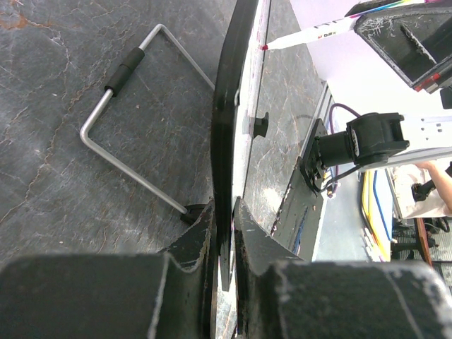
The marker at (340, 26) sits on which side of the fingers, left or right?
For the marker at (340, 26), it's right.
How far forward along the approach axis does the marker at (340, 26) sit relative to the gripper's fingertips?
13.8 centimetres.
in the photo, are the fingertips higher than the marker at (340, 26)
No.
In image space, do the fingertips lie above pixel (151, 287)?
Yes.
